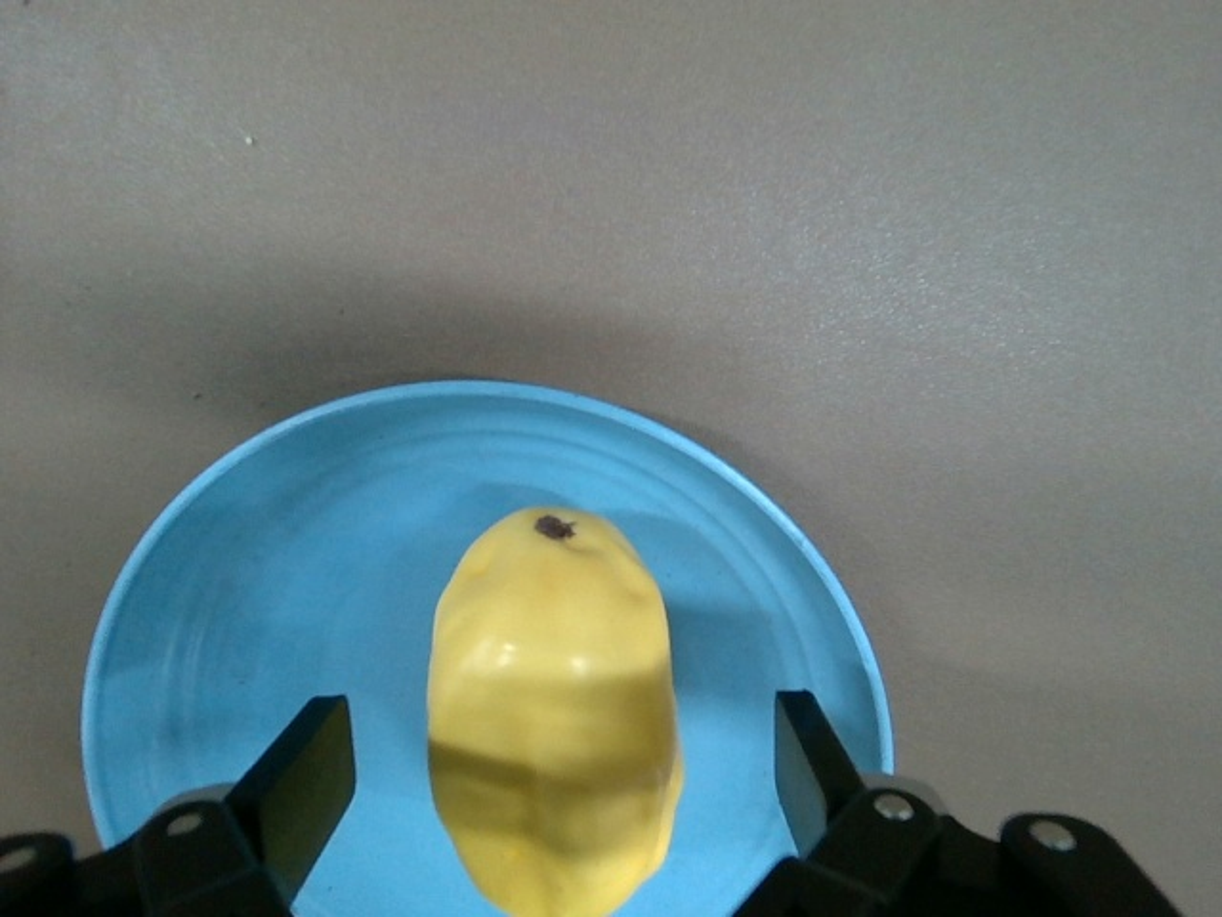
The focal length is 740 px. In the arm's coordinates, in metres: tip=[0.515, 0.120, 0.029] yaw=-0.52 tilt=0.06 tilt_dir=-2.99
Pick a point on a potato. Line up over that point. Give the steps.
Potato: pixel (552, 707)
Going straight down, the gripper lands at: (567, 730)
Offset right in the picture ≈ 0.001 m
Offset up in the picture ≈ 0.022 m
Picture right, in the arm's axes = (cos(yaw), sin(yaw)) = (cos(-0.52), sin(-0.52)) = (0.868, -0.497)
Picture up, in the arm's axes = (-sin(yaw), cos(yaw)) = (0.497, 0.868)
Move = offset right * picture right + offset up * picture up = 0.001 * (0.868, -0.497) + 0.022 * (0.497, 0.868) = (0.012, 0.019) m
Goal = tip + move = (0.515, 0.120) + (0.012, 0.019) = (0.527, 0.139) m
Distance to move = sqrt(0.012^2 + 0.019^2) = 0.022 m
Lined up before the move (within 0.02 m)? 0.022 >= 0.02, so no
